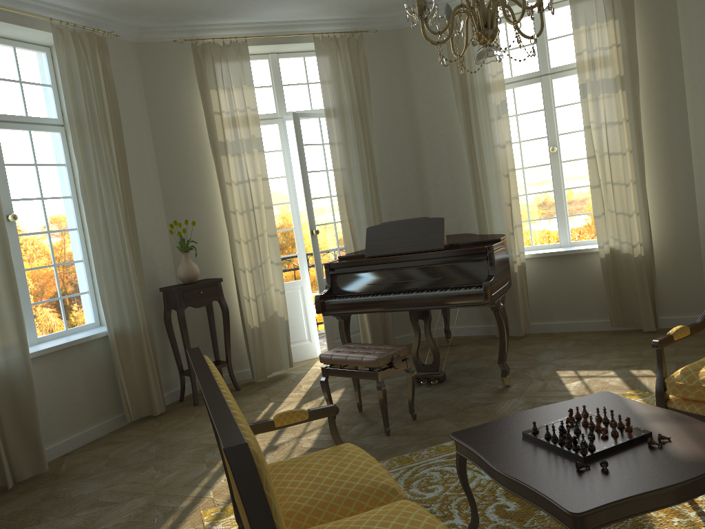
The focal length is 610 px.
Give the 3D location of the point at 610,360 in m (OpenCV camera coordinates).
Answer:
(2.20, 0.82, 5.20)

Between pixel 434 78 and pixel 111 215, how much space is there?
367 cm

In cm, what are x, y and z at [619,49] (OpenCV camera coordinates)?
(249, -200, 567)

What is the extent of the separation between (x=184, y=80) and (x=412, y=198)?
2.71 metres

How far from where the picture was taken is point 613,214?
234 inches

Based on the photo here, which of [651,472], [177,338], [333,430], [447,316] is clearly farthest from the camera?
[447,316]

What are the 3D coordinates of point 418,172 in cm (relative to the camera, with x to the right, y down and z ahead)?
(75, -104, 691)

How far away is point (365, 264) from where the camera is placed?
5190 millimetres

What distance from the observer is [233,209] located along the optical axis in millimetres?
6095

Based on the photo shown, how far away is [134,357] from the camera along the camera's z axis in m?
5.37

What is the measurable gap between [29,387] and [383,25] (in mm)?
4955

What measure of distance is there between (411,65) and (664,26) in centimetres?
250

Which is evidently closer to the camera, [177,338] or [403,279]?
[403,279]

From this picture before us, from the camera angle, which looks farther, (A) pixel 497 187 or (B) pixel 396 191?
(B) pixel 396 191

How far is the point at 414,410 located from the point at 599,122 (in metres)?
3.34

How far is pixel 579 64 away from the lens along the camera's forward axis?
19.2 feet

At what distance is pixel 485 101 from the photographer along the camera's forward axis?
20.7 feet

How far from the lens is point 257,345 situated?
620cm

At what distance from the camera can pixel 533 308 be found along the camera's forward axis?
655 centimetres

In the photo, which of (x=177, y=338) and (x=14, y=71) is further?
(x=177, y=338)

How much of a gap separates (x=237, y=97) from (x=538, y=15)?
3.25 meters

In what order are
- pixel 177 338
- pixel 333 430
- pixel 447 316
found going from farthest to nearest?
pixel 447 316 > pixel 177 338 > pixel 333 430

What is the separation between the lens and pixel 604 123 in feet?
19.2
